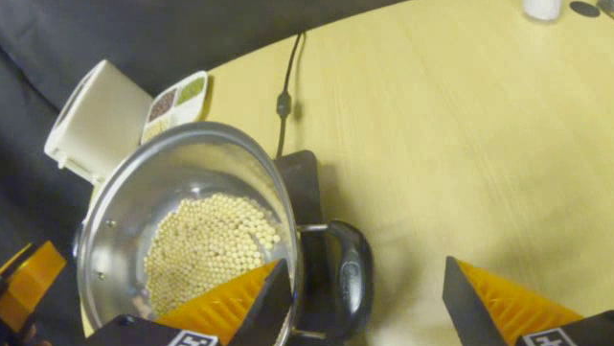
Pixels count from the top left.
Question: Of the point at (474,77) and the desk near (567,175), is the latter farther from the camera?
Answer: no

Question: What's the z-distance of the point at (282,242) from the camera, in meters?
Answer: 0.25 meters

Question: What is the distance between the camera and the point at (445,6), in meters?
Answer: 0.40 meters

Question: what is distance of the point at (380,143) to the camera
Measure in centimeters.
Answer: 33 centimeters

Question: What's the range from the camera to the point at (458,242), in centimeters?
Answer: 24 centimeters

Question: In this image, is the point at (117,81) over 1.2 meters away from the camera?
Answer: no

